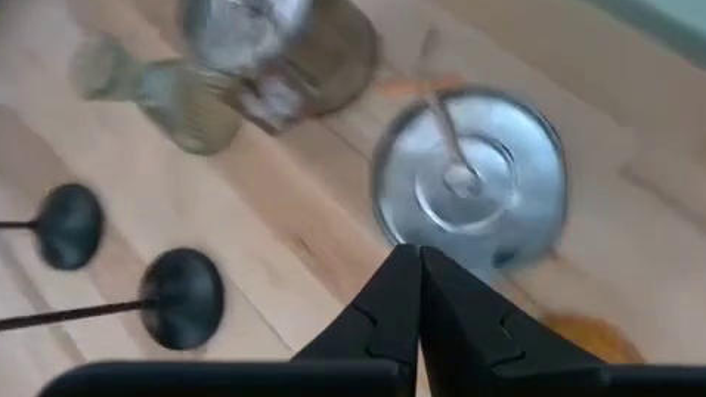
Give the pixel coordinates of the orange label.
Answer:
[417,86]

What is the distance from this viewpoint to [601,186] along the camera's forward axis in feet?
0.773

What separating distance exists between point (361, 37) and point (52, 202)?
277 millimetres

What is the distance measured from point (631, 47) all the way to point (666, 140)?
0.051 metres

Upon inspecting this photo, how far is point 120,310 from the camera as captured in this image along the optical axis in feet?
0.950

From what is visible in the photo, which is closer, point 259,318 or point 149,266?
point 259,318

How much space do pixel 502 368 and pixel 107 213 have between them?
38.0 cm

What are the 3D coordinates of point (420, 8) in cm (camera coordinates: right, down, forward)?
(4.1, -11.5, 28.5)

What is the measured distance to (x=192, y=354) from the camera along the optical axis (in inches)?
13.03

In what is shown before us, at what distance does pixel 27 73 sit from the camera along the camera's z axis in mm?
433

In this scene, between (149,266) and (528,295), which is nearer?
(528,295)

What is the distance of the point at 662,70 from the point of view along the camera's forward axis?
0.228 meters

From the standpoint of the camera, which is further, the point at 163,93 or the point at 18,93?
the point at 18,93

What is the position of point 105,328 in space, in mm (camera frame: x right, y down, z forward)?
(-183, 96, 365)

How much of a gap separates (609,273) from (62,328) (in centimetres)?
38.8

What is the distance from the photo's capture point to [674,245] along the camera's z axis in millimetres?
221

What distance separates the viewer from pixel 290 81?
23.5cm

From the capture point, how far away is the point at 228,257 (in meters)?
0.326
